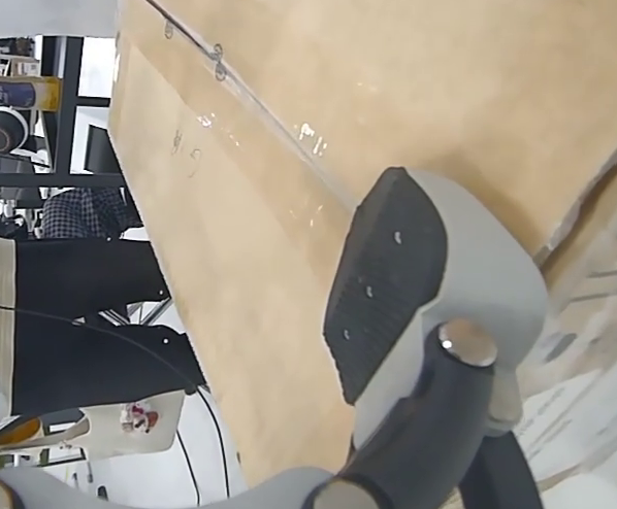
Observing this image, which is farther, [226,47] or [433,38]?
[226,47]

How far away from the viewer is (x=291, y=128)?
0.150 meters

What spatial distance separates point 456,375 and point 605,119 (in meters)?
0.044

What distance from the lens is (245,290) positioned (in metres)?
0.183

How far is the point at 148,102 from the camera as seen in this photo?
0.242 m

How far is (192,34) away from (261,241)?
0.095m

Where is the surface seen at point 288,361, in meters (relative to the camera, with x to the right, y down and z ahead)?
(-0.007, 0.034, 0.167)

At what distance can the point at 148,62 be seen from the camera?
237mm

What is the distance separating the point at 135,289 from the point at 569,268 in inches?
36.48

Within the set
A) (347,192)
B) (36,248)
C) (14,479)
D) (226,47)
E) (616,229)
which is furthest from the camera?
(36,248)

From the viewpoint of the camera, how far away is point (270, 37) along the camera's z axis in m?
0.150

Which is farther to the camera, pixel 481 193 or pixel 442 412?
pixel 481 193

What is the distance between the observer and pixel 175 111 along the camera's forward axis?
21.5cm

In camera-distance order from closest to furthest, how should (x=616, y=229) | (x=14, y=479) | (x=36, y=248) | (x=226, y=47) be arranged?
1. (x=14, y=479)
2. (x=616, y=229)
3. (x=226, y=47)
4. (x=36, y=248)

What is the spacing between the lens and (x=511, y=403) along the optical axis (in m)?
0.087

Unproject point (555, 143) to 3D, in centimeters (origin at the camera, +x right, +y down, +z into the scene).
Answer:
(4.0, -1.8, 8.9)

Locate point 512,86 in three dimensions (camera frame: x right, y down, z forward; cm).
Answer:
(3.6, -2.9, 9.4)

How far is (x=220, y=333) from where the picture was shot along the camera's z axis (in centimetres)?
20.0

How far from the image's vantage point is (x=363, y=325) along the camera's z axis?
9.8 cm

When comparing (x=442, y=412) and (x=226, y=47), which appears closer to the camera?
(x=442, y=412)

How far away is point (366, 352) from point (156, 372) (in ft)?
2.969

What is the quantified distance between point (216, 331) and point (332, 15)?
128 mm

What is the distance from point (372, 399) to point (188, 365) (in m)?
0.924
